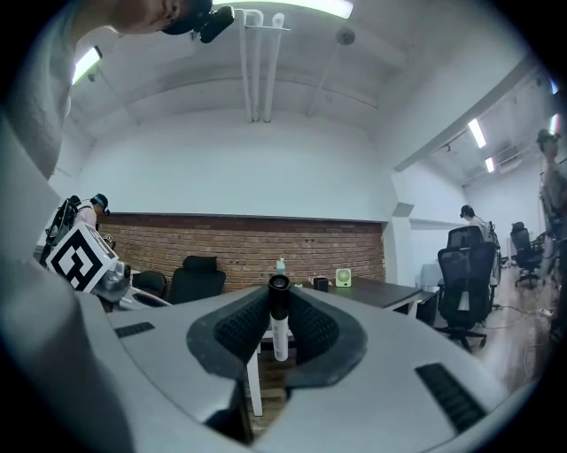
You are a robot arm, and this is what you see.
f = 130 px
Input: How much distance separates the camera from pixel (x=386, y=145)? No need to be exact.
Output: 152cm.
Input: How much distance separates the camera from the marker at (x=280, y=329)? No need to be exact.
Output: 11cm.
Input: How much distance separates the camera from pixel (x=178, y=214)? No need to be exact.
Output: 121cm.
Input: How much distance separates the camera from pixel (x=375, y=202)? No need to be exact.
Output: 153cm.
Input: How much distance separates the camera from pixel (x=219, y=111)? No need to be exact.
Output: 153cm.
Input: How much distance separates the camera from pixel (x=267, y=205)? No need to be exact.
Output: 131cm.
